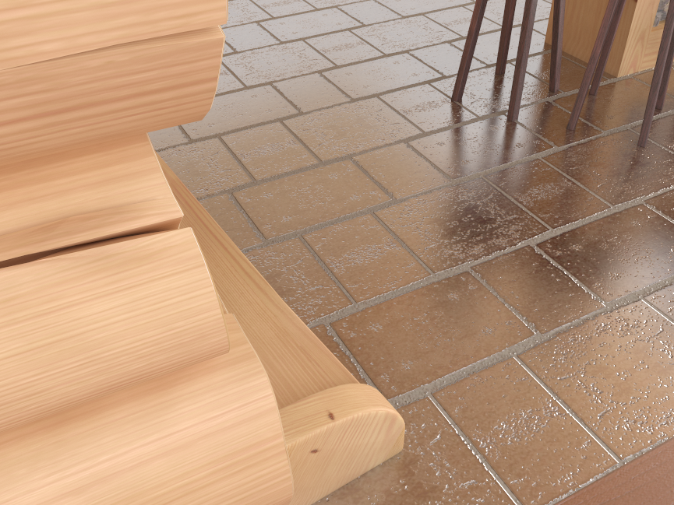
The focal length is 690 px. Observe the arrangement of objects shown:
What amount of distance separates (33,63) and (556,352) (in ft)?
6.03

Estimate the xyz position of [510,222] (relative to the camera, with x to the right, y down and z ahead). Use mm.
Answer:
(639, -112, 2548)

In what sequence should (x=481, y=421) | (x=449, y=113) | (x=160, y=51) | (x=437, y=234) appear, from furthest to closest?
1. (x=449, y=113)
2. (x=437, y=234)
3. (x=481, y=421)
4. (x=160, y=51)

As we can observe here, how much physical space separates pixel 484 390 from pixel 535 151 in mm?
1363

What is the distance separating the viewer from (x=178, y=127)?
10.2 ft

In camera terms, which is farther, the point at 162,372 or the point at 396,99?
the point at 396,99

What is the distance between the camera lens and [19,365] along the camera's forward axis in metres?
0.66

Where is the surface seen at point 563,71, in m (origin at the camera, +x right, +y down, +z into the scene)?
(1.17, -0.93, 3.56)

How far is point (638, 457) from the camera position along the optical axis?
177 cm

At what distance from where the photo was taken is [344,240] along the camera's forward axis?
2.47 meters

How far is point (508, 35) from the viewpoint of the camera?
3.38m

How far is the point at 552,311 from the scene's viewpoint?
2182mm

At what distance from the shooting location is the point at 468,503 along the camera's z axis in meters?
1.67

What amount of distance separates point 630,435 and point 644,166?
1411 mm

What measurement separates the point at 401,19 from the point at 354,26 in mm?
309

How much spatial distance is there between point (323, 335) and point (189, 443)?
1283mm

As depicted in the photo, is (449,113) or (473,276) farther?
(449,113)

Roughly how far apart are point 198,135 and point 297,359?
1.61 meters

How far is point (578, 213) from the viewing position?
2.59m

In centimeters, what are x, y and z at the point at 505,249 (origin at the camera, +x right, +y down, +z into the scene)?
(59, -1, 242)

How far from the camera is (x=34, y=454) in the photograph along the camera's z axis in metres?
0.77

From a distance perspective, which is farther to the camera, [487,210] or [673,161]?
[673,161]

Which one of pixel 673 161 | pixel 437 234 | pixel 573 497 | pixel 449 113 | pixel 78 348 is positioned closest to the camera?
pixel 78 348
